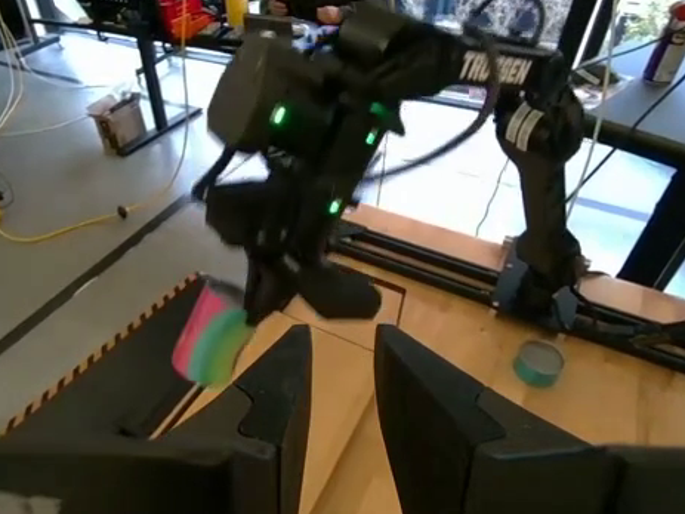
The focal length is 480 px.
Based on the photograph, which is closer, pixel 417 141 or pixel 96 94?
pixel 417 141

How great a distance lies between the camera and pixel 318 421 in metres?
0.603

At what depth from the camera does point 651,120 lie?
1.067 m

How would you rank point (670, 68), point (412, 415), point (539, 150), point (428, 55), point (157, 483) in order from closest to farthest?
point (157, 483) < point (412, 415) < point (428, 55) < point (539, 150) < point (670, 68)

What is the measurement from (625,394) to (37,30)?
17.944 ft

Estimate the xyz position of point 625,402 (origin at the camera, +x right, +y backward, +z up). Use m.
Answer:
(0.396, -0.711, -0.205)

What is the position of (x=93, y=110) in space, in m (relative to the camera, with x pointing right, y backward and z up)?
(-1.555, -2.848, 0.917)

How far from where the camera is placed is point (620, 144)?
1.057 metres

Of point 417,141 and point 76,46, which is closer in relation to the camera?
point 417,141

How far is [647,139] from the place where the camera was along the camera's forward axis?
102.3 cm

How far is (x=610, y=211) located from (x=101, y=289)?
257.2 centimetres

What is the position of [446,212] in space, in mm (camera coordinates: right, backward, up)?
(529, -2558, 230)

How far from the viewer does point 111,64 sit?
405.7cm

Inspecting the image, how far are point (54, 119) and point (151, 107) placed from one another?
796 mm

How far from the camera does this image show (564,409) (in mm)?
693

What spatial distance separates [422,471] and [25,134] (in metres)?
3.807

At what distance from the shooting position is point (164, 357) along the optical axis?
5.625ft

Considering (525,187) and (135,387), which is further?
(135,387)

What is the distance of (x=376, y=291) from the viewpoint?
37.3 cm

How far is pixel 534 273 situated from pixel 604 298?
0.176 meters

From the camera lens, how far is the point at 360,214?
1.014 meters

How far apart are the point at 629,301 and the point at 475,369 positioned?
1.064 feet

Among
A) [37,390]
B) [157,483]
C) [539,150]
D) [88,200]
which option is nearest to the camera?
[157,483]
